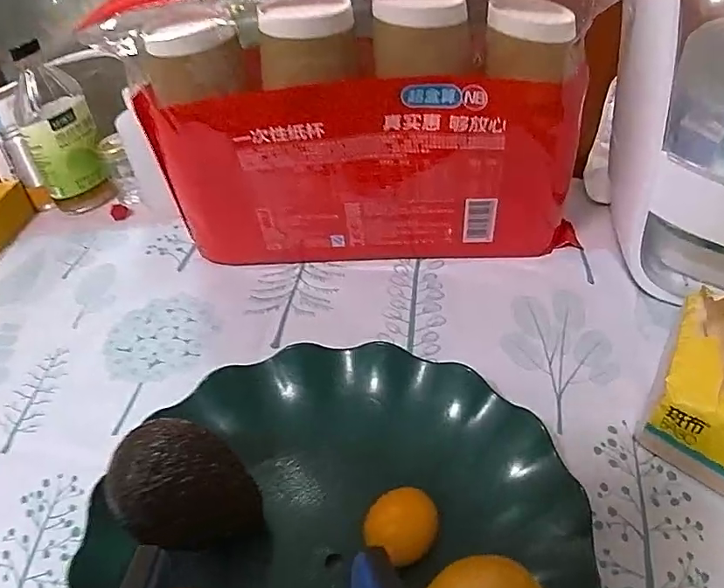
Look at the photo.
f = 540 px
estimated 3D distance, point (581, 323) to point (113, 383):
31 cm
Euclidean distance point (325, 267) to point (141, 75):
19 cm
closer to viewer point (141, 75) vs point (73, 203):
point (141, 75)
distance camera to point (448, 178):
34 cm
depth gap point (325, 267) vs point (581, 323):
5 cm
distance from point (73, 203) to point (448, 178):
38 cm
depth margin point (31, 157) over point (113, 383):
18 cm
